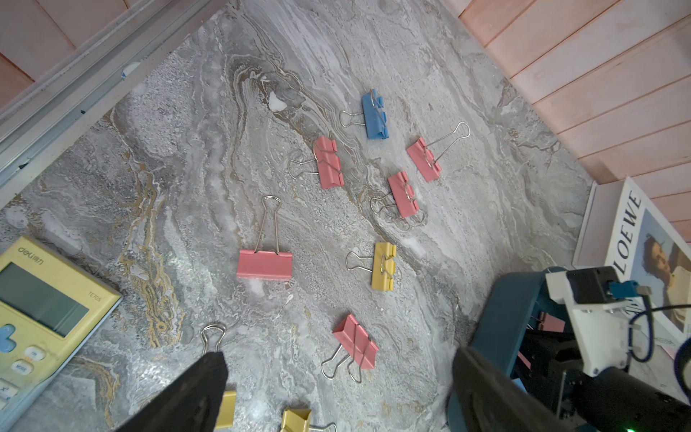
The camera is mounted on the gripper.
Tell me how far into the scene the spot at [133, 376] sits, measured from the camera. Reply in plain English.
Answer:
Depth: 20.1 cm.
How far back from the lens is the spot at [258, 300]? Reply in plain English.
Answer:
I'd estimate 23.8 cm.
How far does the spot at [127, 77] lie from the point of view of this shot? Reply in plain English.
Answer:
It's about 22.5 cm away.
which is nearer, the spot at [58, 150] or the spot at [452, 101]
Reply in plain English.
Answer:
The spot at [58, 150], I think.
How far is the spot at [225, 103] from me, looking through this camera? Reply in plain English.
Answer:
Maybe 24.9 cm.
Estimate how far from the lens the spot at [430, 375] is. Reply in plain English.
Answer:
The spot at [430, 375] sits about 29.2 cm away.
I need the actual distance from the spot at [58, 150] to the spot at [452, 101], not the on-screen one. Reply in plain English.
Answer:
The distance is about 43.9 cm.
